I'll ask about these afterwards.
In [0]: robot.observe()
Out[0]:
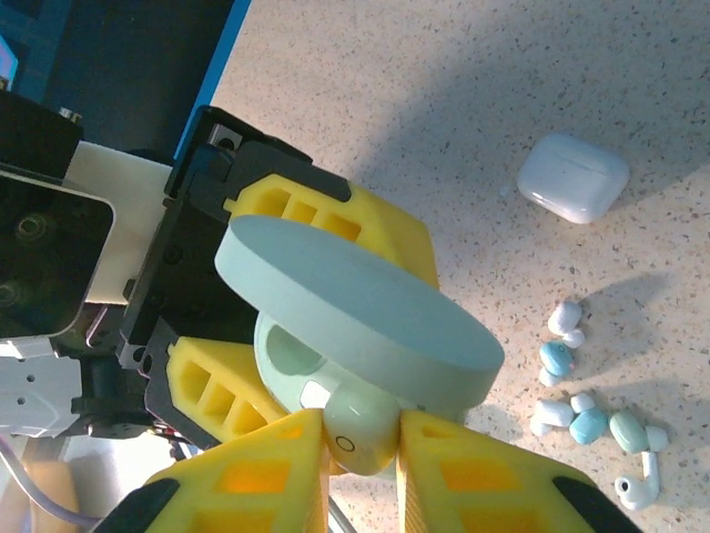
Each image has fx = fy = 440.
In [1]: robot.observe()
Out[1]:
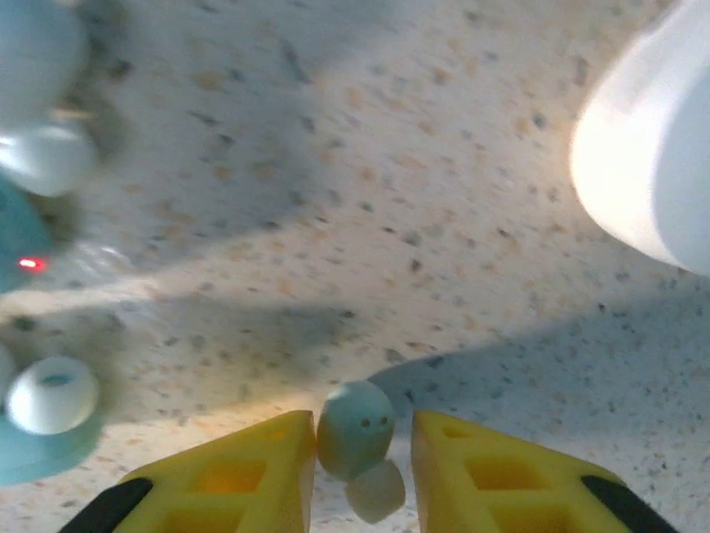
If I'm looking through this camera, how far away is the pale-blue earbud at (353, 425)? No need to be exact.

85 millimeters.

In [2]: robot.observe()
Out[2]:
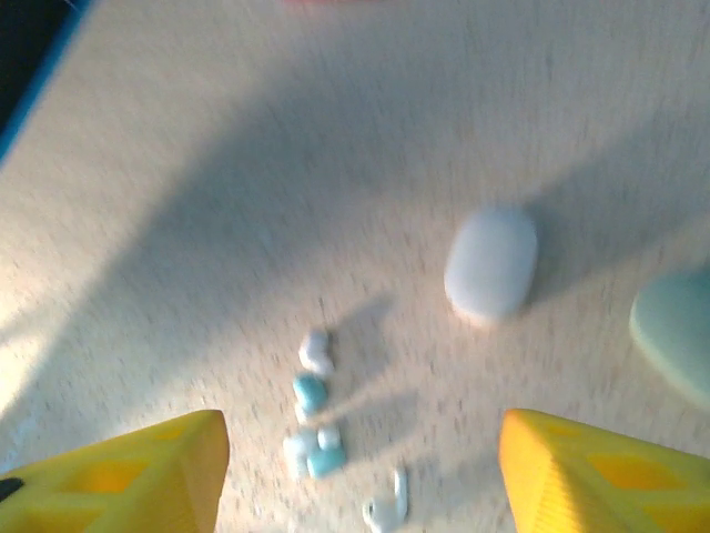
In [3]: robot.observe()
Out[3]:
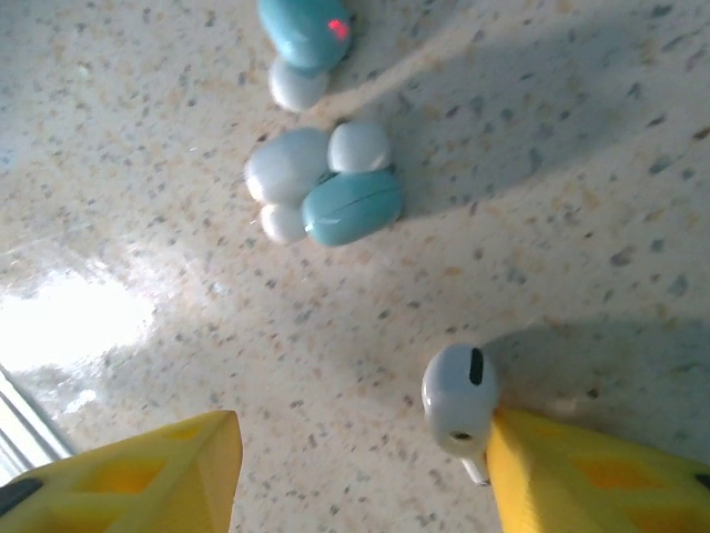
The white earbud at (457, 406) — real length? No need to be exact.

25 millimeters.

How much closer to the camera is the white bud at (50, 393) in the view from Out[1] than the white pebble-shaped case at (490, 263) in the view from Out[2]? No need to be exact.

139 millimeters.

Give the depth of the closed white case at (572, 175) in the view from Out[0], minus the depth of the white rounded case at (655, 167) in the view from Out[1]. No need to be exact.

194 millimeters.

